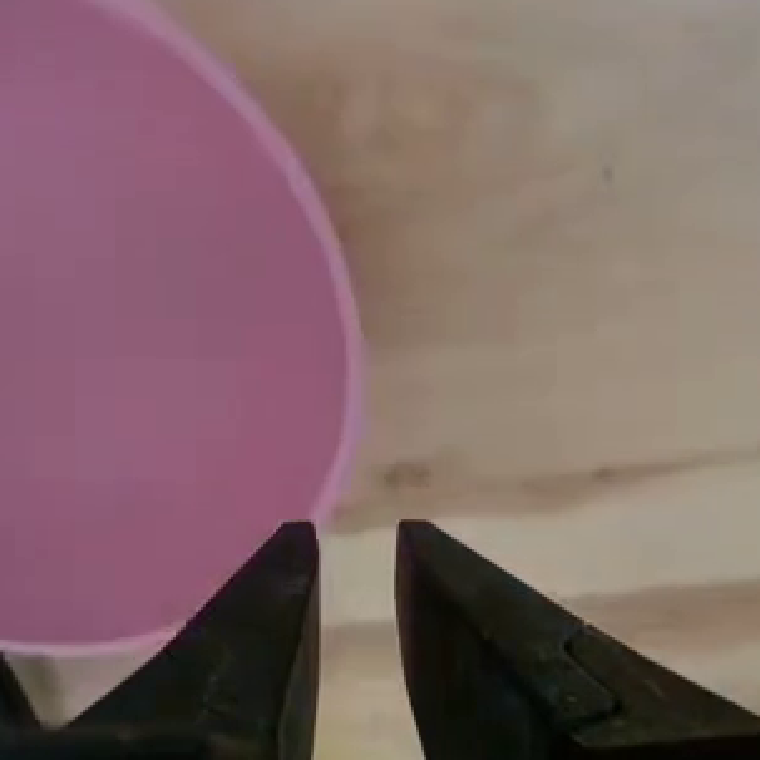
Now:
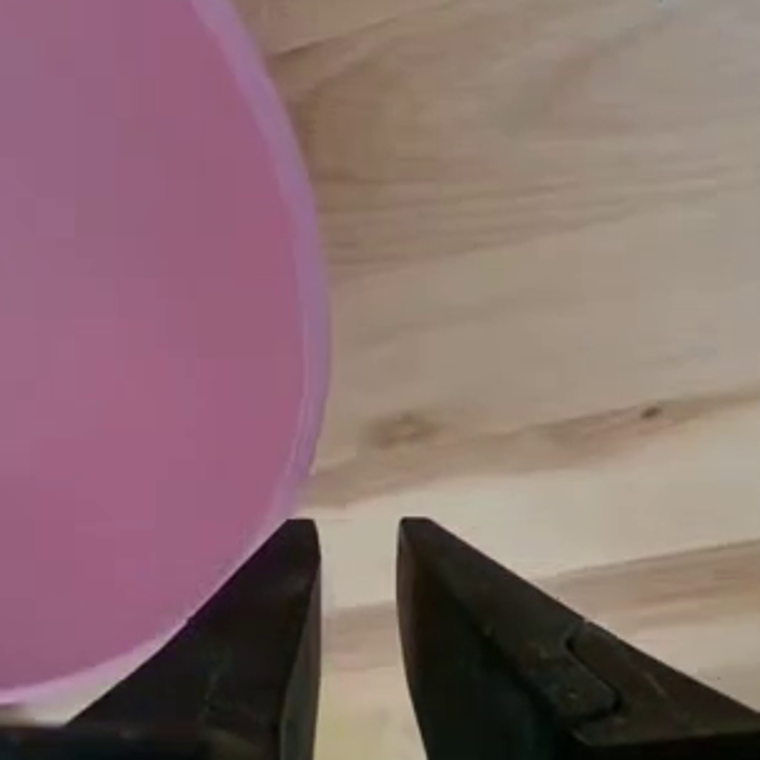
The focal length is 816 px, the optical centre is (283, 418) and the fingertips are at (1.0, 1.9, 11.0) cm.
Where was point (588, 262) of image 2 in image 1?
[561, 354]
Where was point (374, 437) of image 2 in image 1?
[385, 481]
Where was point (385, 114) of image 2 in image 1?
[404, 238]
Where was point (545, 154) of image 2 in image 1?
[526, 275]
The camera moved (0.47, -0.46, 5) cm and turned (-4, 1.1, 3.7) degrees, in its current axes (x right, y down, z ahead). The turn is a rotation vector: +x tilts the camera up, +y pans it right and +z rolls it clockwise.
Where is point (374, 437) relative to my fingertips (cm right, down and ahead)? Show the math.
Match in image 1: (385, 481)
Lens distortion: small
With the camera's turn undone = (385, 481) rotated by (4, -1.1, -3.7) degrees = (371, 418)
Disparity in y = 418 - 437 = -19 px
Pixels from centre = 418 - 418 = 0 px
Depth = (focal length × move down - pixels from centre × move ahead) / disparity = (816 × (-0.46) - 0 × 5) / (-19) = (-375.36 - 0) / (-19) = -375.36 / (-19) = 19.8 cm
Right of the camera = (x - centre x) × depth / focal length = (374 - 283) × 19.8 / 816 = 2.2 cm
Down from the camera = (y - centre y) × depth / focal length = (437 - 418) × 19.8 / 816 = 0.5 cm
Offset = (right, down, depth) - fingertips = (2.2, 0.5, 19.8) - (1.0, 1.9, 11.0) = (1.2, -1.4, 8.8) cm
Would the fingertips close on that exact spot? no
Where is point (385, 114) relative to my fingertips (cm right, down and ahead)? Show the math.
Match in image 1: (404, 238)
Lens distortion: small
With the camera's turn undone = (404, 238) rotated by (4, -1.1, -3.7) degrees = (376, 171)
Disparity in y = 171 - 114 = 57 px
Pixels from centre = 171 - 418 = -247 px
Depth = (focal length × move down - pixels from centre × move ahead) / disparity = (816 × (-0.46) - (-247) × 5) / 57 = (-375.36 - (-1235)) / 57 = 859.64 / 57 = 15.1 cm
Right of the camera = (x - centre x) × depth / focal length = (385 - 283) × 15.1 / 816 = 1.9 cm
Down from the camera = (y - centre y) × depth / focal length = (114 - 418) × 15.1 / 816 = -5.6 cm
Offset = (right, down, depth) - fingertips = (1.9, -5.6, 15.1) - (1.0, 1.9, 11.0) = (0.9, -7.5, 4.1) cm
Would the fingertips close on that exact spot? no
